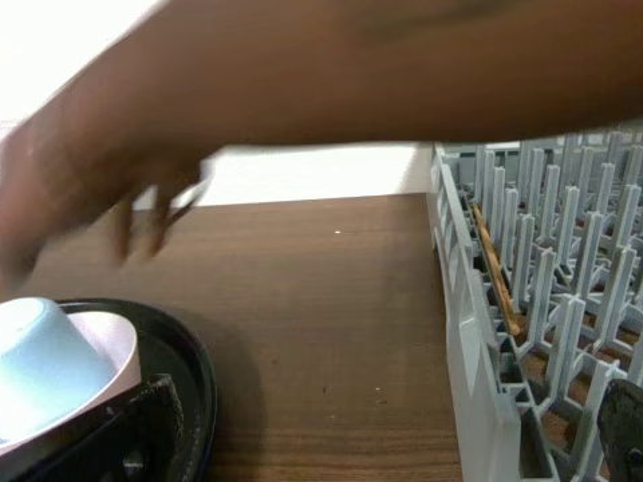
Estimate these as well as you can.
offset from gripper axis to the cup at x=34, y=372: Left 23.6 centimeters, down 13.1 centimeters
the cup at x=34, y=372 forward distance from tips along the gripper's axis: 15.3 centimeters
